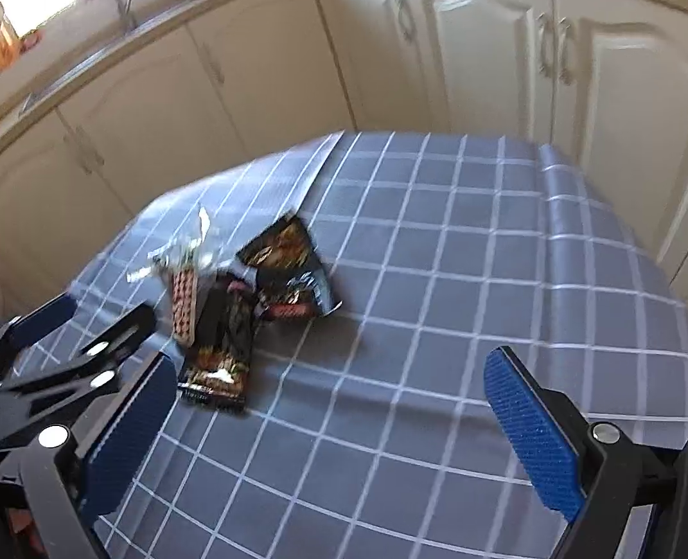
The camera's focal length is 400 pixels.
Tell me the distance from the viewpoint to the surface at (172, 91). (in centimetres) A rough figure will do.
96
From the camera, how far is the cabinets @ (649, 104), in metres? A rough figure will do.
0.51
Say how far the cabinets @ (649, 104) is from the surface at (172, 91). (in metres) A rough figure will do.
1.16
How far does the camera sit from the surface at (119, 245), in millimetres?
356
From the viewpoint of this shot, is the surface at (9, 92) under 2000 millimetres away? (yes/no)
yes
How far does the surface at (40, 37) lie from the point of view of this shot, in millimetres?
962
